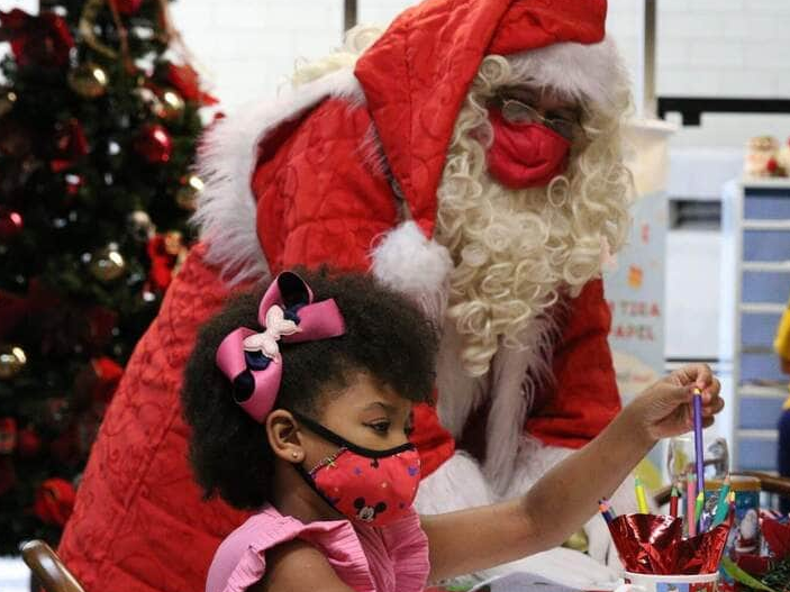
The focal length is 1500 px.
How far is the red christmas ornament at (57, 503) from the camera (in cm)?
395.3
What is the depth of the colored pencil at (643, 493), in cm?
151.5
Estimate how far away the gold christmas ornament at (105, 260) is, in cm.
405.1
